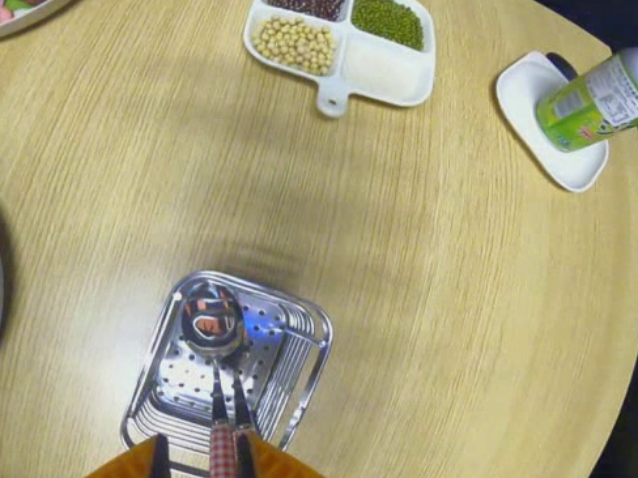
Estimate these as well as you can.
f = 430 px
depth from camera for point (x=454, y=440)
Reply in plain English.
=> The camera is separated from point (x=454, y=440) by 281 millimeters.
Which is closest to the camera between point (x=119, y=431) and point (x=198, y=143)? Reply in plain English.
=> Checking point (x=119, y=431) against point (x=198, y=143), the one with less depth is point (x=119, y=431).
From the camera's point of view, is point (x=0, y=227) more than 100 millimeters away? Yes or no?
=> Yes
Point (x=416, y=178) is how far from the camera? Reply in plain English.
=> Point (x=416, y=178) is at a depth of 311 millimeters.
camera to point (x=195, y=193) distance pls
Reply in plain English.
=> The range from the camera to point (x=195, y=193) is 273 millimeters.
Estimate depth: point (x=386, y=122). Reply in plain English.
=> The camera sees point (x=386, y=122) at a depth of 314 millimeters.
